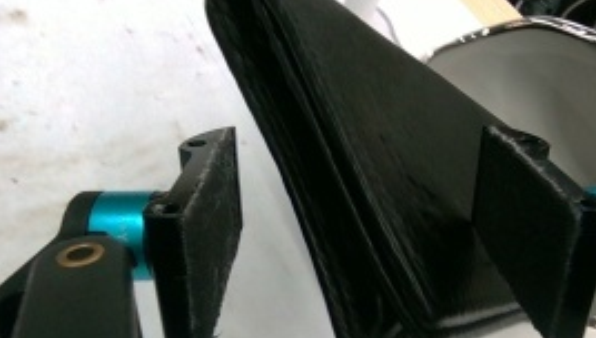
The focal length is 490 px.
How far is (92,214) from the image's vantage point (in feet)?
0.279

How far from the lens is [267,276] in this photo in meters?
0.222

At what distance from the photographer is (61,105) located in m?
0.251

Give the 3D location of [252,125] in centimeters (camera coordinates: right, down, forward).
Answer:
(-2.5, -2.3, 26.8)

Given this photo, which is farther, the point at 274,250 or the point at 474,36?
the point at 274,250

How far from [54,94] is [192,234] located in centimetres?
20.9

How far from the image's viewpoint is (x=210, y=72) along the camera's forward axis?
0.282 m

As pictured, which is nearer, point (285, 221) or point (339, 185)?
point (339, 185)

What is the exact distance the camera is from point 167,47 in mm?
286

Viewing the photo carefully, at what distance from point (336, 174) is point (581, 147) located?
0.164 meters

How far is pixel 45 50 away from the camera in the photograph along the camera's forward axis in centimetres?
26.8

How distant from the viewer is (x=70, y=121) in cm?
24.7

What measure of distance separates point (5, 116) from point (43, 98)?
1.9 cm

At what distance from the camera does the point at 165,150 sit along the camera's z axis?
0.814 feet

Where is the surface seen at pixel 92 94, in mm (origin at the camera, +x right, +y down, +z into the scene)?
(-107, -39, 258)

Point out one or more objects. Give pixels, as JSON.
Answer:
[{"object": "black folded sheet", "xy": [350, 134]}]

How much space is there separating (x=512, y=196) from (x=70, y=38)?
0.851 ft

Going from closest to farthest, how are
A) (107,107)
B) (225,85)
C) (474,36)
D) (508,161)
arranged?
1. (508,161)
2. (474,36)
3. (107,107)
4. (225,85)
